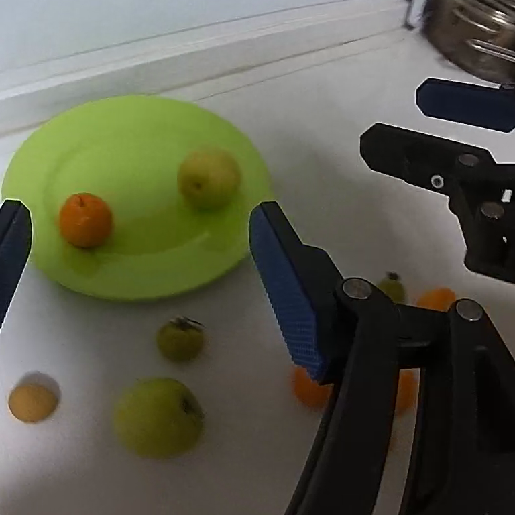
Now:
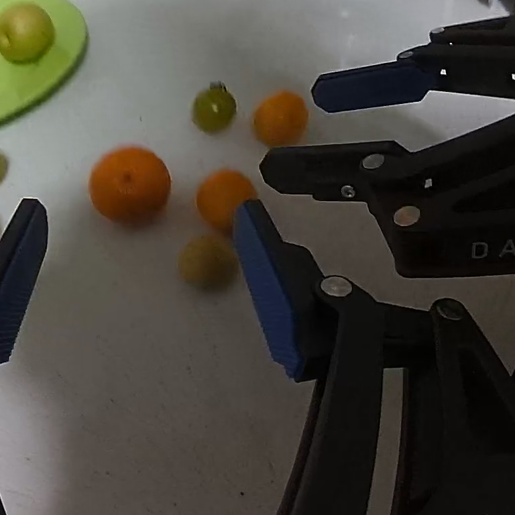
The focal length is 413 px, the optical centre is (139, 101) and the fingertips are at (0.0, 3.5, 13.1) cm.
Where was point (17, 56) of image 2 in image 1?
[203, 204]
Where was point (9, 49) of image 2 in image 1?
[196, 198]
